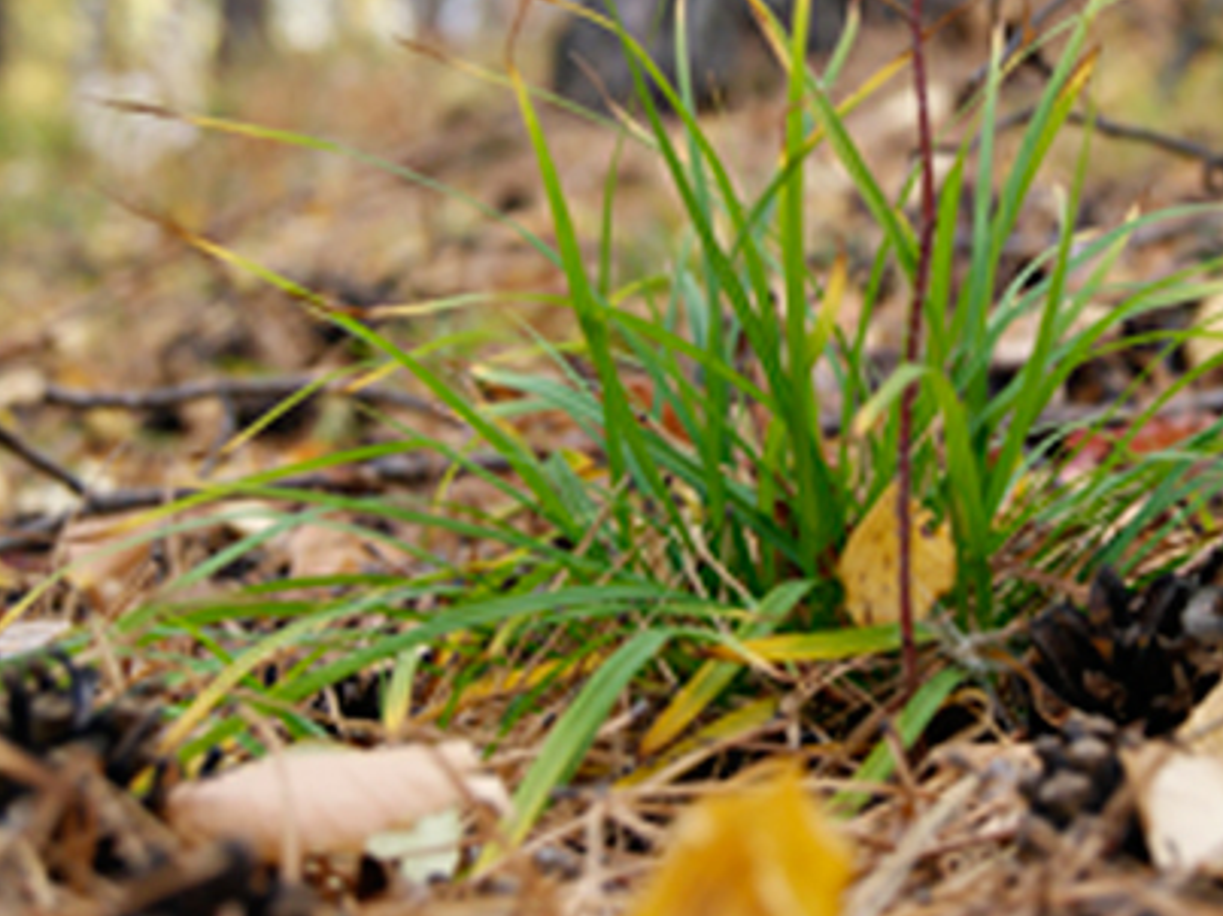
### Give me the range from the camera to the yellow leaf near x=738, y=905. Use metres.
0.260 metres

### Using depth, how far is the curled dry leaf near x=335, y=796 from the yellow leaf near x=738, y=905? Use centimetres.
12.1 centimetres

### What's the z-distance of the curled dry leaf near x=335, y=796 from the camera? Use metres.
0.345 metres

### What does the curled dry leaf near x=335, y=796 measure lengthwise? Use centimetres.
6.6 centimetres

